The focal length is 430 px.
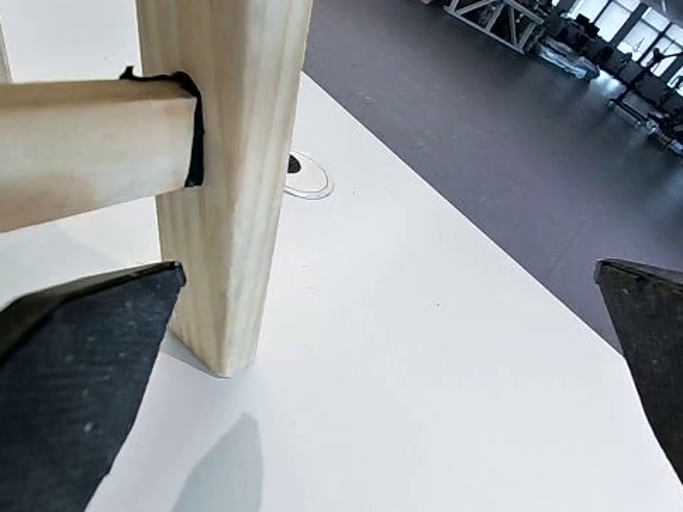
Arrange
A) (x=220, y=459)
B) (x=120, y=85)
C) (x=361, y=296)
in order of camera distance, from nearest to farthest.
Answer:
(x=120, y=85) → (x=220, y=459) → (x=361, y=296)

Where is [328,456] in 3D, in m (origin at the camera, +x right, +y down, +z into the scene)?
(-0.005, 0.088, 0.191)

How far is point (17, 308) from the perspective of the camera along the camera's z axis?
6.4 cm

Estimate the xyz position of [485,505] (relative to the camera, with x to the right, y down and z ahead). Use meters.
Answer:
(0.070, 0.121, 0.204)

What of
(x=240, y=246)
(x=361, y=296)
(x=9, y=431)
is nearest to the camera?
(x=9, y=431)

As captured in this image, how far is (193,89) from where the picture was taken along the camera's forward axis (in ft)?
0.352

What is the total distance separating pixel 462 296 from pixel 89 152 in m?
0.269

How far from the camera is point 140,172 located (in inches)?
3.83

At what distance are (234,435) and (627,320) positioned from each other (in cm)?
15.4

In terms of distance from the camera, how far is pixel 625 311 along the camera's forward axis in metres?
0.083

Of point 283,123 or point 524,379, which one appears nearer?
point 283,123

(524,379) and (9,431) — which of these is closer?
(9,431)

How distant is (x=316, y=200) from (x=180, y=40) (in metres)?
0.215

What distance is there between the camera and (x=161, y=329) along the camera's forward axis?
89mm

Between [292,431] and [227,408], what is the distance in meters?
0.030

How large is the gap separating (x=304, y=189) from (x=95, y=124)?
239mm

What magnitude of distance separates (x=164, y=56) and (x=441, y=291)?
0.243m

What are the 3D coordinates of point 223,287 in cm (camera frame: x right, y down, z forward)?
(-3.7, 1.0, 13.9)

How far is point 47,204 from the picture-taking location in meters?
0.087

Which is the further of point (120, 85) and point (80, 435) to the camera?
point (120, 85)

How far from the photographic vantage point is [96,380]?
71mm

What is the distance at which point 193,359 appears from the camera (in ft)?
0.648

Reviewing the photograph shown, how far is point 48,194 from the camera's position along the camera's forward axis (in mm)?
86
